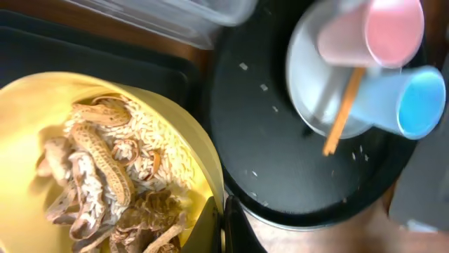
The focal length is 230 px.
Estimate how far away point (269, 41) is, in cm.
28.6
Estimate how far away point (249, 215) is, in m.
0.321
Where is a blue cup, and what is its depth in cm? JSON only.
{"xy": [386, 98], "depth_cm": 25.9}
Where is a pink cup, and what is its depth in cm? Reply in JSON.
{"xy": [372, 37], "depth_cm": 22.9}
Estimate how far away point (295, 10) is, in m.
0.288
